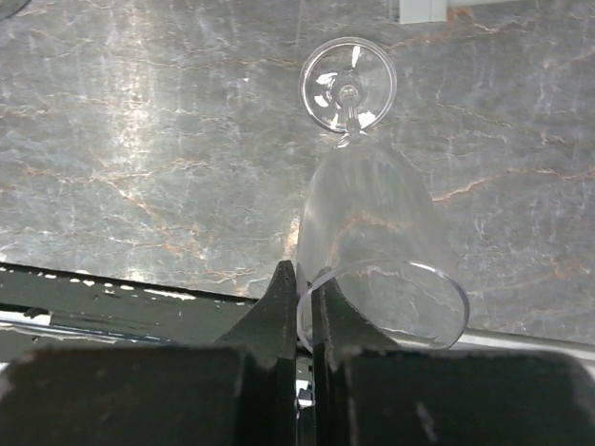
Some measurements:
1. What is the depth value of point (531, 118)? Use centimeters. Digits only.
31.0
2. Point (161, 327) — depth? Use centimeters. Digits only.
39.9
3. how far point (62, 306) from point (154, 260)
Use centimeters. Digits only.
10.5
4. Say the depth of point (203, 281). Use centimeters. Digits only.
37.7
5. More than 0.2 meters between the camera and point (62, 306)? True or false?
True.
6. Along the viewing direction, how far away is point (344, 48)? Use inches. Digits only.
11.3
